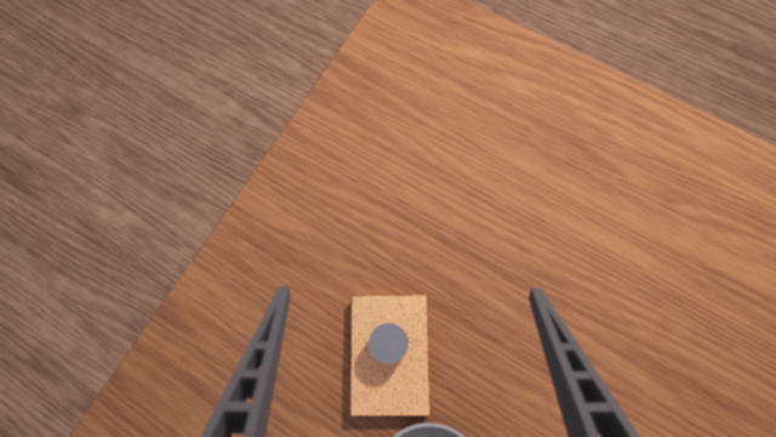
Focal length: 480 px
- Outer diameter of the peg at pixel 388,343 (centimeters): 3.2 centimeters
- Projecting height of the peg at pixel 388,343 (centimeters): 2.1 centimeters
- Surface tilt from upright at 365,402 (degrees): 90°
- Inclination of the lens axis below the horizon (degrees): 75°
